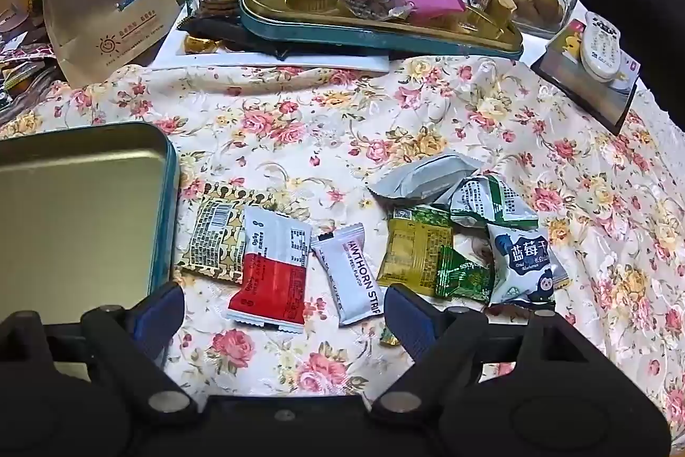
Judging from the image, how far is the red-and-white packet at (273, 269) from the remote control at (601, 49), in cm? Return JSON. Answer: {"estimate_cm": 39.3}
Judging from the image, how far is the yellow packet at (416, 253) from the white hawthorn strip at (349, 274), in cm? Return JSON. Answer: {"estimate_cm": 4.7}
Judging from the image, how far is the blueberry packet at (524, 263) from the white tray at (278, 60), in cm? Return JSON. Answer: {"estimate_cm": 26.6}
Judging from the image, how far is the green candy at (463, 277) from the gold patterned packet at (212, 234), in cm? Return JSON. Answer: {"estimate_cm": 16.2}
Is the white tray or the white hawthorn strip the nearer one? Return JSON. Answer: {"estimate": "white hawthorn strip"}
